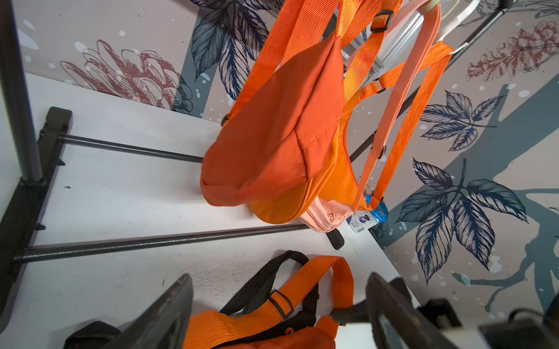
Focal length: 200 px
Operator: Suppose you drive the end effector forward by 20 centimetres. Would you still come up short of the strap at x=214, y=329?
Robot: nope
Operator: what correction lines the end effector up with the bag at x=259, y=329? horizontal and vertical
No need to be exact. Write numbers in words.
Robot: left: three centimetres, then down: twenty-three centimetres
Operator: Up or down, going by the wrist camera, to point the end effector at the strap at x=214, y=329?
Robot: down
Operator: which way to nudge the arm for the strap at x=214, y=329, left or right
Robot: left
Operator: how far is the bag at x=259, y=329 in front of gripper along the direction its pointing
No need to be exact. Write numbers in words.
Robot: nine centimetres
